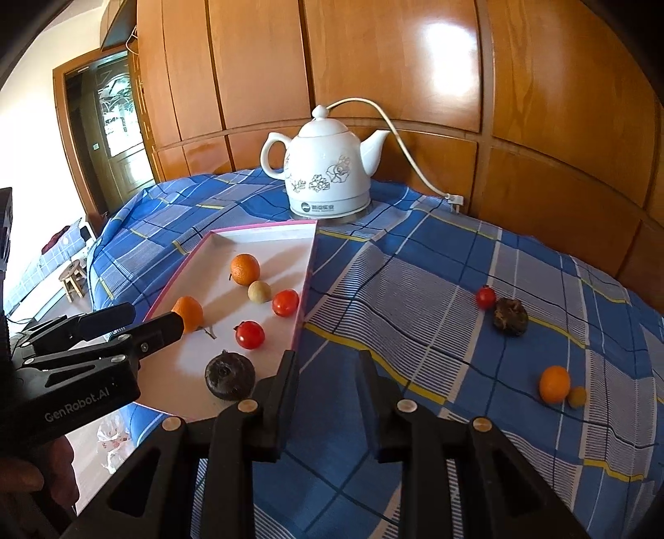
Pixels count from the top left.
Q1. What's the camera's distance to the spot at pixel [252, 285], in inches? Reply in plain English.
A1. 11.0 in, roughly.

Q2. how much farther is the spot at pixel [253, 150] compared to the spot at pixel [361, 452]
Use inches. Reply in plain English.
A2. Around 20.9 in deeper.

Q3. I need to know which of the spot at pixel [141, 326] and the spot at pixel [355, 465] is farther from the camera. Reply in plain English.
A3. The spot at pixel [355, 465] is further.

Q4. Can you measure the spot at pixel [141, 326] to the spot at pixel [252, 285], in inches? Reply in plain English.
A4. Around 6.7 in.

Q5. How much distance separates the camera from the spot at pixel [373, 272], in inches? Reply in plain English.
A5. Its depth is about 11.9 in.

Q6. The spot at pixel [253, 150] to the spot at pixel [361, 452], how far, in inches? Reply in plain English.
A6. Around 31.8 in.

